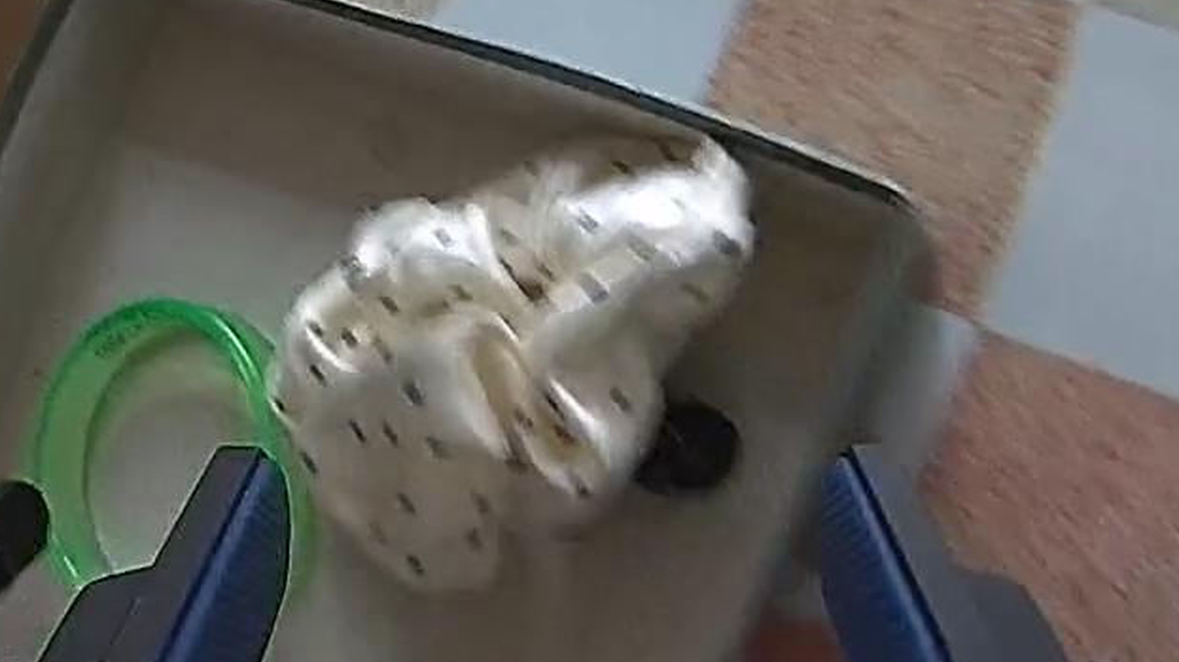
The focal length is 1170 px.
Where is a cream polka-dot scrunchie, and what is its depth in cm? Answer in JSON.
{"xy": [468, 388], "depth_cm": 17.2}
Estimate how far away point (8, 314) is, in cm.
28.6
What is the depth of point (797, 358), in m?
0.206
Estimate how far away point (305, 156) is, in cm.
26.4
